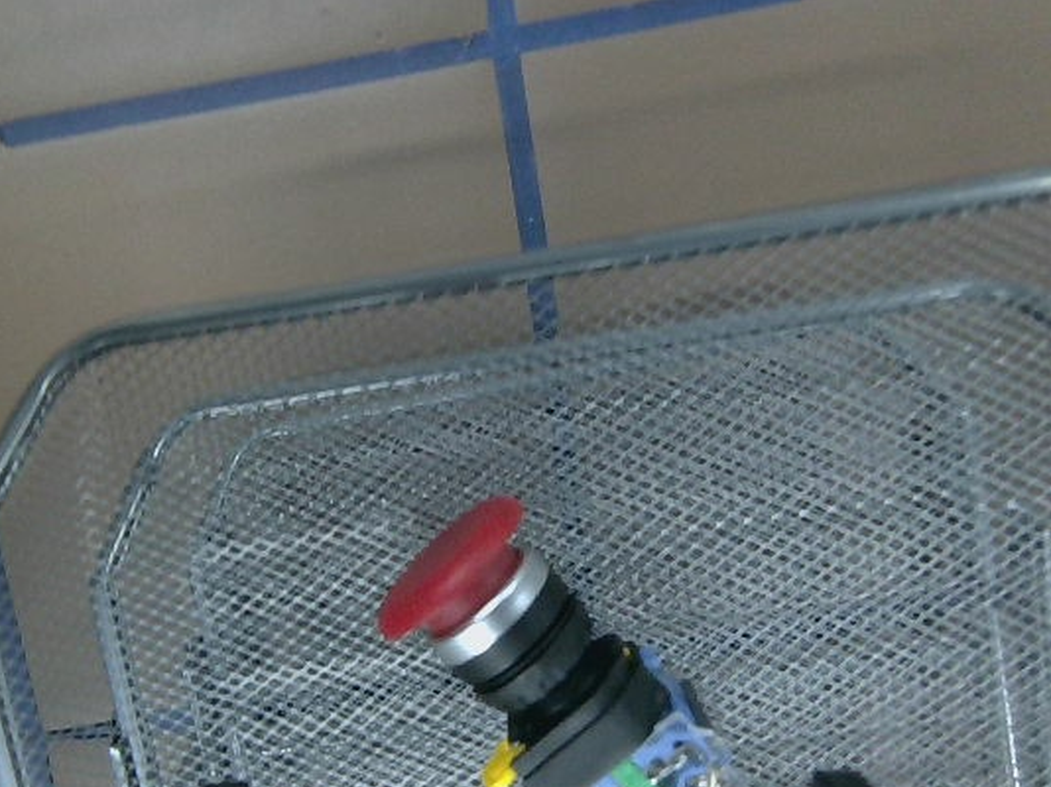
The red cap: how long?
1) 47 millimeters 2) 85 millimeters
1
